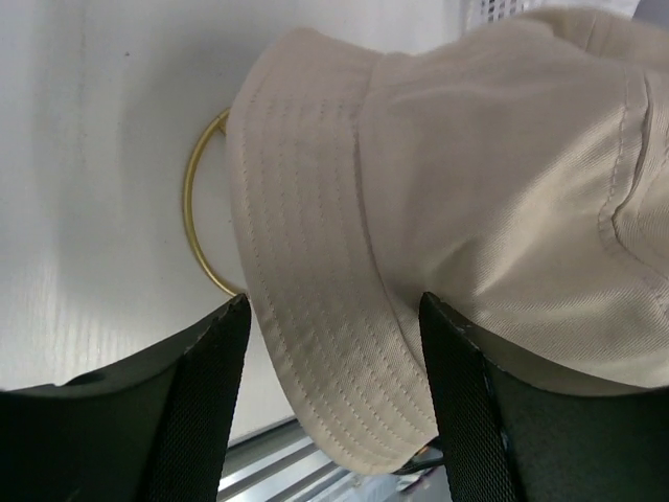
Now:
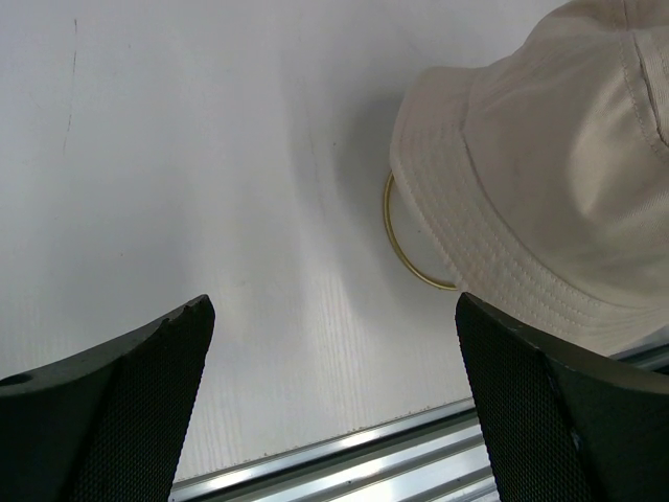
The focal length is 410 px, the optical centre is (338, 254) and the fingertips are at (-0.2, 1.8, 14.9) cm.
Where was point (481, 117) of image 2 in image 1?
[388, 108]
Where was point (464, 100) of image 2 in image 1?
[364, 78]
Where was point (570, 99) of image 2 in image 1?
[538, 126]
